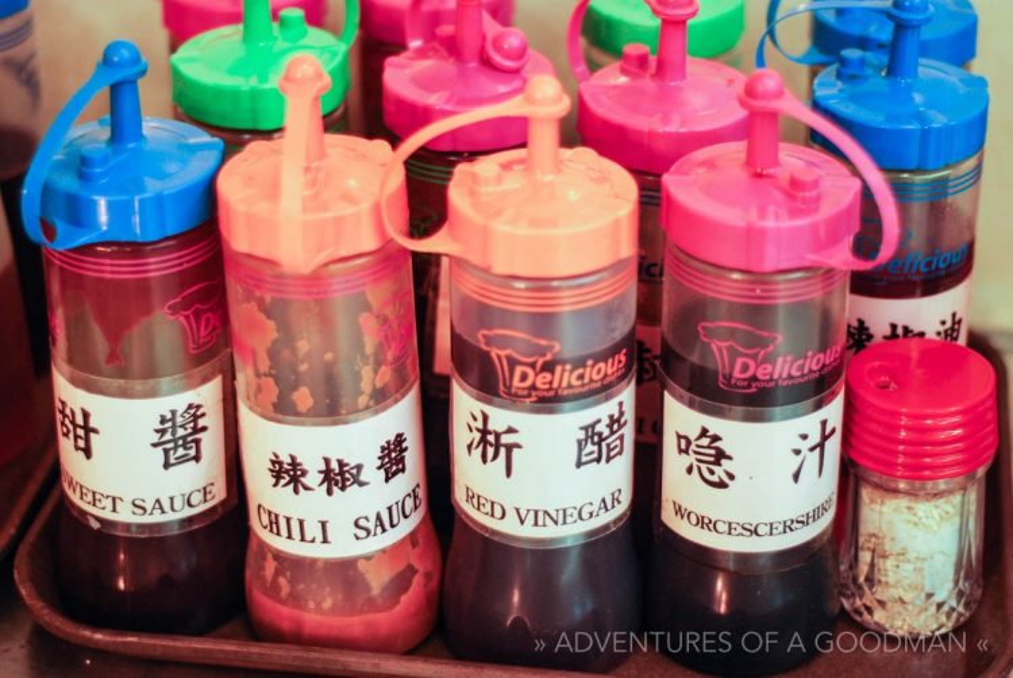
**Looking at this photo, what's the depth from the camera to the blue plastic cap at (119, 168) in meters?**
The depth is 0.748 metres.

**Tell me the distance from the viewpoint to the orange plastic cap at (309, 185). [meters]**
I'd say 0.728 metres.

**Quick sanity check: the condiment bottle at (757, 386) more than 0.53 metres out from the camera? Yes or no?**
Yes.

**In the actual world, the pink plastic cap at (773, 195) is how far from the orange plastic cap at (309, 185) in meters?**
My estimate is 0.144 metres.

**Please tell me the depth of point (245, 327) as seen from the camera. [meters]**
About 0.757 metres from the camera.

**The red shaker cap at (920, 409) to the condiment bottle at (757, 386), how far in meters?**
roughly 0.069 metres

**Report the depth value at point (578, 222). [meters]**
The depth is 0.710 metres.

